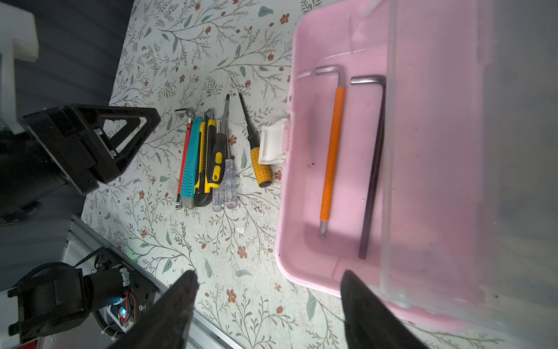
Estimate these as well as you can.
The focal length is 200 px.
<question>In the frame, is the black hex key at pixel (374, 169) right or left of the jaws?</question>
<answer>Right</answer>
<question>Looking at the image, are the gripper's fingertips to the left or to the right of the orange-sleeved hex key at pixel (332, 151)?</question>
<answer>Left</answer>
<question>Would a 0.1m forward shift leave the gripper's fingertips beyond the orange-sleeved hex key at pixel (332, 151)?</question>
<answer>No</answer>
